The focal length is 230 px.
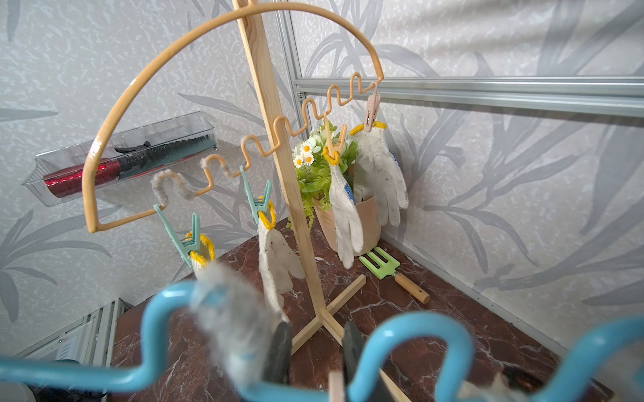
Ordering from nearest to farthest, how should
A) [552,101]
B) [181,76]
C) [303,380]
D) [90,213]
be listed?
[90,213] → [552,101] → [303,380] → [181,76]

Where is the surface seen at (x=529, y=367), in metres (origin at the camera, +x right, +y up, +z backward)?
(0.357, -0.255, -0.375)

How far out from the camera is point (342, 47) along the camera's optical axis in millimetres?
533

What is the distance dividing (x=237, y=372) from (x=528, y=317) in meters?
0.584

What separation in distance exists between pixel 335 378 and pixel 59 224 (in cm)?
78.4

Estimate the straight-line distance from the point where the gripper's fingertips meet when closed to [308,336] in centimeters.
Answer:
43.7

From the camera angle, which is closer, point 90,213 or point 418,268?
point 90,213

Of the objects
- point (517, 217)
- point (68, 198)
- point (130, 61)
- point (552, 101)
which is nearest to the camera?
point (552, 101)

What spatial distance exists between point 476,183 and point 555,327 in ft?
0.893

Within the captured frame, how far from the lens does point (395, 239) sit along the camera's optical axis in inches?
26.13

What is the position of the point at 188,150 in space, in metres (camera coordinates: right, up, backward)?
(-0.314, 0.121, -0.566)

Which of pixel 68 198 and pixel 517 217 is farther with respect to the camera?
pixel 68 198

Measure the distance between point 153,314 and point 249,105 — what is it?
700mm

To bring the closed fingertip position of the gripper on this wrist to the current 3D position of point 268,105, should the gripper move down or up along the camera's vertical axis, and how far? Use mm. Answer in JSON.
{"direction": "up", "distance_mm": 158}

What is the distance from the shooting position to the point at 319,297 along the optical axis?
0.457m

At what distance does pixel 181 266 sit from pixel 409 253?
2.338 feet

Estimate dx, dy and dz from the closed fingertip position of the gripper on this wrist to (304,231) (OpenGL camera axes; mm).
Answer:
(-17, 6, -276)

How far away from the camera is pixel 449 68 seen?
0.373 meters

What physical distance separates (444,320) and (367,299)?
50.9 cm

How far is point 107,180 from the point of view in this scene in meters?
0.490

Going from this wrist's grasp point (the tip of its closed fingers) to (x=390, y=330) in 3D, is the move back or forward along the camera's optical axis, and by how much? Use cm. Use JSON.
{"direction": "back", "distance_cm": 3.9}

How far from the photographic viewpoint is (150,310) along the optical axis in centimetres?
7.6

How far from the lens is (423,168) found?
0.496 m

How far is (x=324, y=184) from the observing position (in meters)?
0.454

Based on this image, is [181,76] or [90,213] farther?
[181,76]

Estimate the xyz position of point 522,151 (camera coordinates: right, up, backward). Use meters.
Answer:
(0.314, 0.072, -0.342)

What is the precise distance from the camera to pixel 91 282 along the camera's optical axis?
0.627 meters
